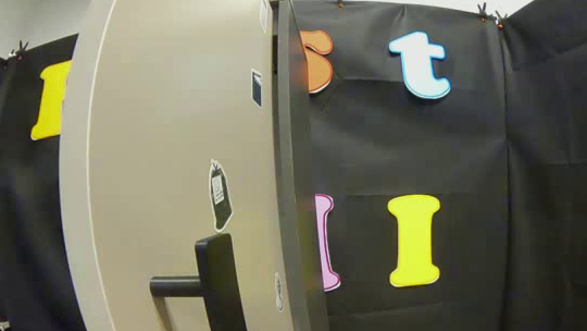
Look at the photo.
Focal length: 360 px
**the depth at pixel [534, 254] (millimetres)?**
836 mm.

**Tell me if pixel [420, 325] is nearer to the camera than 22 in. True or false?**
False.

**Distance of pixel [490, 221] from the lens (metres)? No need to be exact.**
0.95 m.

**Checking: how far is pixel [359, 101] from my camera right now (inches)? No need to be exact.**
39 in.

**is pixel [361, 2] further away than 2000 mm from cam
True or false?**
False.

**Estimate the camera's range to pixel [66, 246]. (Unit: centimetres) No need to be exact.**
12 cm.

